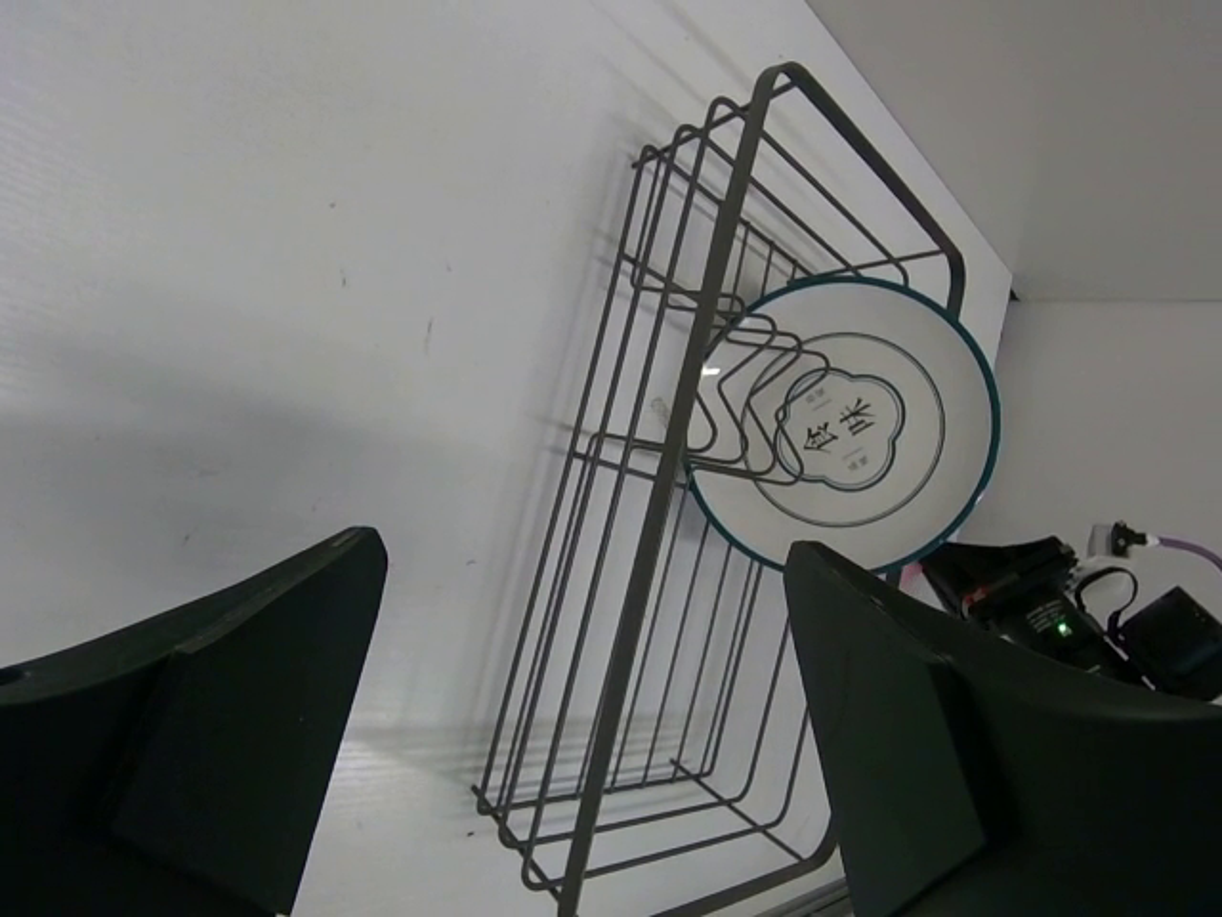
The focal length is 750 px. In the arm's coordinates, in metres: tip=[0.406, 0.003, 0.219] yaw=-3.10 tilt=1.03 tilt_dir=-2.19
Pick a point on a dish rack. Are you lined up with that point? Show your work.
Dish rack: pixel (655, 753)
Going straight down, the gripper lands at: (225, 455)
Gap right in the image ≈ 0.263 m
Gap up in the image ≈ -0.227 m
Image right, in the arm's axes = (cos(yaw), sin(yaw)) = (cos(-3.10), sin(-3.10)) = (-0.999, -0.042)
Image up, in the arm's axes = (-sin(yaw), cos(yaw)) = (0.042, -0.999)
Move = gap right × image right + gap up × image up = 0.263 × (-0.999, -0.042) + (-0.227) × (0.042, -0.999) = (-0.272, 0.216) m
Goal = tip + move = (0.406, 0.003) + (-0.272, 0.216) = (0.134, 0.219) m
Distance to move = √((-0.272)² + 0.216²) = 0.347 m
Lined up (within 0.02 m)? 0.347 ≥ 0.02, so no
